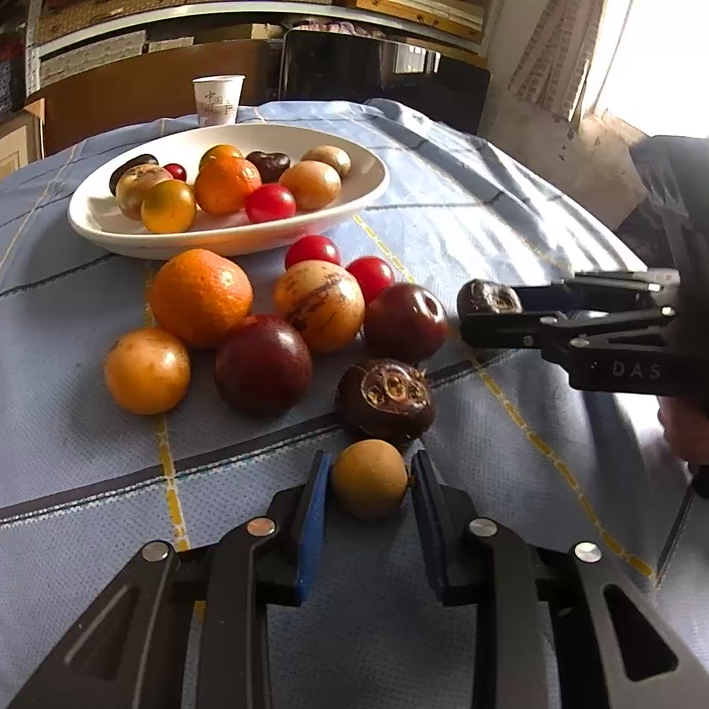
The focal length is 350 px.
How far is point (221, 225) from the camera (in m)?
0.203
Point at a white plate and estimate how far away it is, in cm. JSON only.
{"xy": [95, 217], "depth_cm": 18.1}
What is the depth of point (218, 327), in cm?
13.3
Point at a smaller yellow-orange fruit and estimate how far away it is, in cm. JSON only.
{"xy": [370, 472], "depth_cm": 11.0}
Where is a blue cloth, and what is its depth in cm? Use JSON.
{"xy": [602, 474], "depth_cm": 14.6}
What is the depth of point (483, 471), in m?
0.142
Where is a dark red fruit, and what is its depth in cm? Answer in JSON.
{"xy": [263, 363], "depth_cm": 12.1}
